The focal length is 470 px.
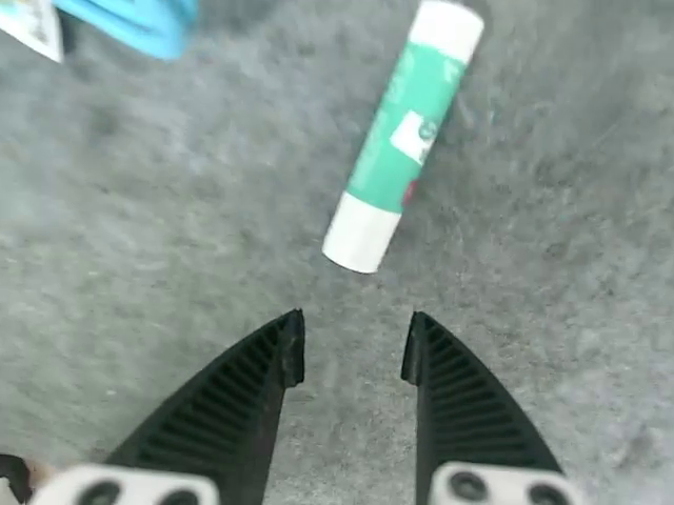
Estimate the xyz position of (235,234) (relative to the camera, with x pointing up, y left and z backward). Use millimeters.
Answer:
(7, 40, -169)

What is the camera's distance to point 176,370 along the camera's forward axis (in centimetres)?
18.5

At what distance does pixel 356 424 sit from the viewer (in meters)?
0.198

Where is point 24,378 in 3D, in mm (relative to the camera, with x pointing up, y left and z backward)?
(-48, 123, -182)

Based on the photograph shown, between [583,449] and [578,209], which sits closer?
[578,209]

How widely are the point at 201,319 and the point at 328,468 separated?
0.283 ft

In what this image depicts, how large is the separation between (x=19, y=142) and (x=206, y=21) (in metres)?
0.073

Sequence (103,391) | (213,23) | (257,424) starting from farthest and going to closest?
(103,391) → (213,23) → (257,424)

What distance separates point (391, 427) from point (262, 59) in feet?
0.493

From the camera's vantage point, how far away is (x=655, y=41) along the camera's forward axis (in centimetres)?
15.6

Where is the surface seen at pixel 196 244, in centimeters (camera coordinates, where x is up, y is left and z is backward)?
(0.3, 5.4, -16.9)

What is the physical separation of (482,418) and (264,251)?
0.102 m

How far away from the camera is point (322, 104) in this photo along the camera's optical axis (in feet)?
0.517

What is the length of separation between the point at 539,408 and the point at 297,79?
16.3 centimetres

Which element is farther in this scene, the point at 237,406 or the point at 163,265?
the point at 163,265

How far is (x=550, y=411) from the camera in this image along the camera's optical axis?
20.2 cm

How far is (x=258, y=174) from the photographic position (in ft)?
0.535

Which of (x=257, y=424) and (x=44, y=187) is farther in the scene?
(x=44, y=187)

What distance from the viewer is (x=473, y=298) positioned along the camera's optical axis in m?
0.181

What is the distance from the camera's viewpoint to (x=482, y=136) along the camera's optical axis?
16.3 centimetres

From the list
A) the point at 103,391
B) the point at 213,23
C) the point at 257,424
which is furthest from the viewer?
the point at 103,391

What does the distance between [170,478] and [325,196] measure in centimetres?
10.9

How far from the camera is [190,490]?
73 millimetres
